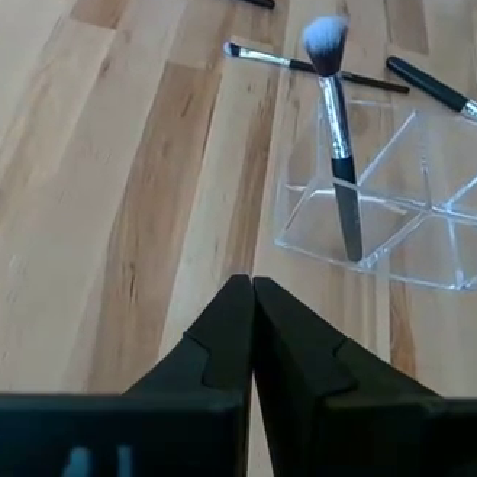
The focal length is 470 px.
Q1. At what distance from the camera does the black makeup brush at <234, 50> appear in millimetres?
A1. 372 mm

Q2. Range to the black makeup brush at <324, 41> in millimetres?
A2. 229 mm

